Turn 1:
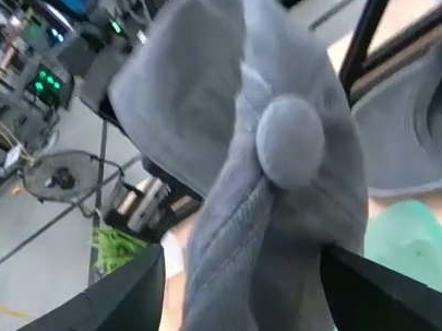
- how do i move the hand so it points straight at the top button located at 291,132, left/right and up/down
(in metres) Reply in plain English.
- Aiming the tool tip at the top button located at 291,132 without moving forward requires 0.010 meters to the right and 0.041 meters up.
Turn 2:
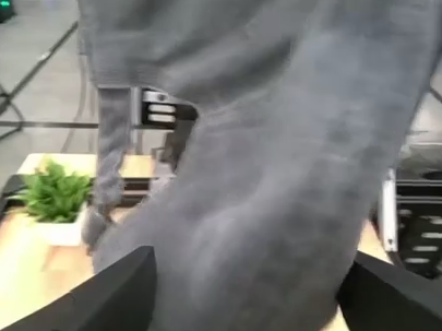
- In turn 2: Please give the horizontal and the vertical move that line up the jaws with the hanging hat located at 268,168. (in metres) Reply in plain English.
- In the plane perpendicular to the gripper's axis, the tool must move to align with the hanging hat located at 268,168 by 0.006 meters to the right and 0.031 meters up.
